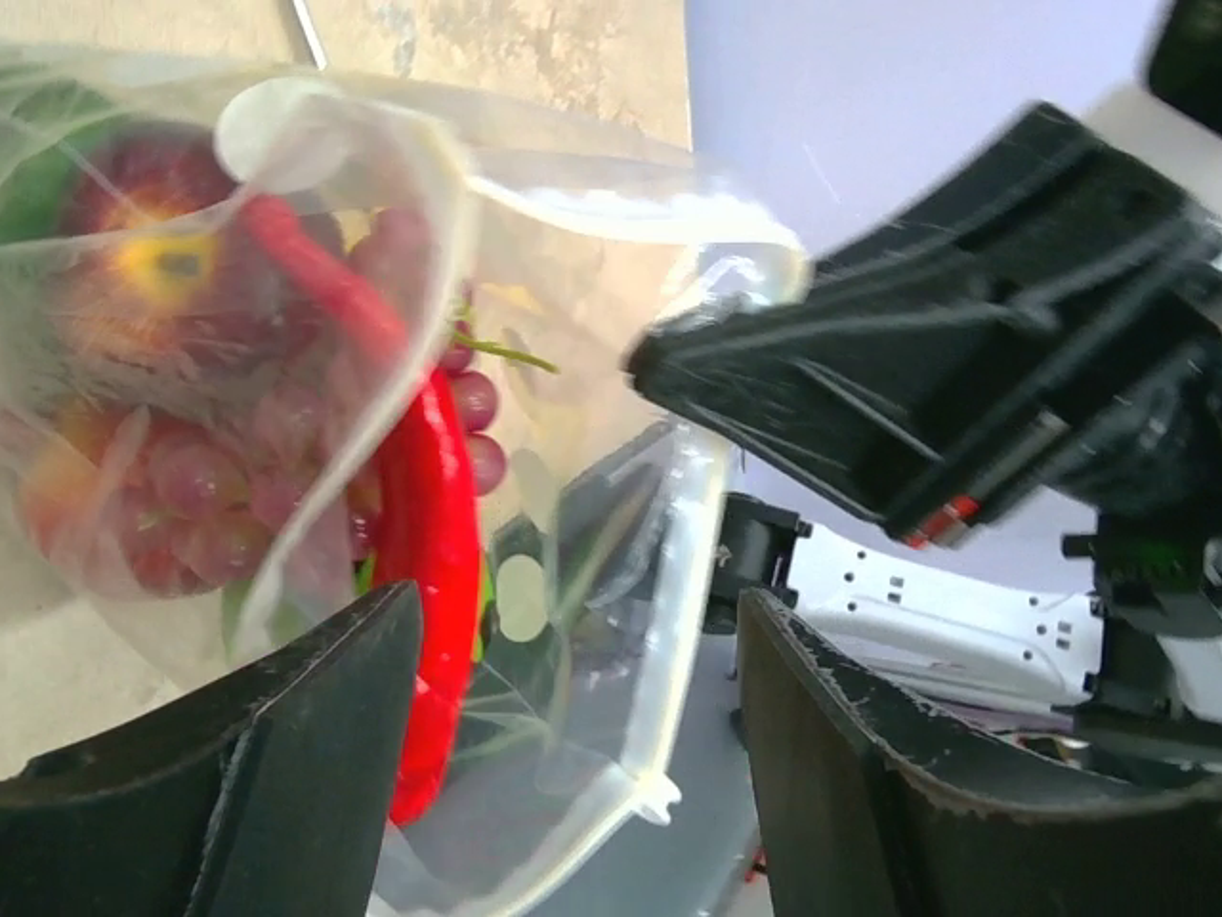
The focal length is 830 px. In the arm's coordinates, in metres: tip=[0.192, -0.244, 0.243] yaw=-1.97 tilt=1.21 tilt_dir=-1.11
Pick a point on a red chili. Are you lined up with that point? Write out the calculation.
Red chili: at (430, 549)
Where the gripper would land if it went straight down: (209, 546)
Error right in the picture ~ 0.011 m
Error up in the picture ~ 0.003 m
Picture right, in the arm's axes = (cos(yaw), sin(yaw)) = (cos(-1.97), sin(-1.97)) = (-0.389, -0.921)
Picture up, in the arm's axes = (-sin(yaw), cos(yaw)) = (0.921, -0.389)
Move = error right * picture right + error up * picture up = 0.011 * (-0.389, -0.921) + 0.003 * (0.921, -0.389) = (-0.002, -0.011) m
Goal = tip + move = (0.192, -0.244) + (-0.002, -0.011) = (0.190, -0.255) m
Distance to move = sqrt((-0.002)**2 + (-0.011)**2) = 0.011 m
Lined up (within 0.02 m)? 0.011 < 0.02, so yes
